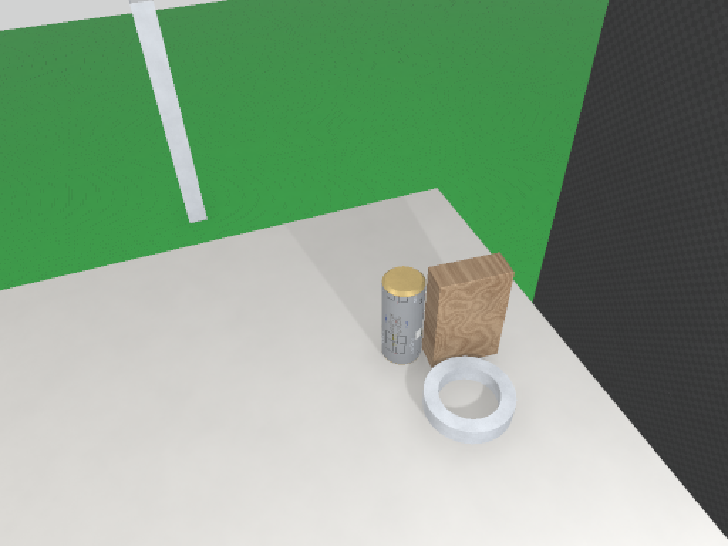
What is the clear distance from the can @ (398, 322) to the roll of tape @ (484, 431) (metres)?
0.03 m

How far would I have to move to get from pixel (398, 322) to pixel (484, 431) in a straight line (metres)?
0.16 m

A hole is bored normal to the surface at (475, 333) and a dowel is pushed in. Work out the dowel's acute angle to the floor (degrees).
0 deg

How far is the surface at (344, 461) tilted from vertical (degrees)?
90 deg

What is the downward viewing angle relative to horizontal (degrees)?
43 deg

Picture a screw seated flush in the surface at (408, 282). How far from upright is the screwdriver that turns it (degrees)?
0 deg

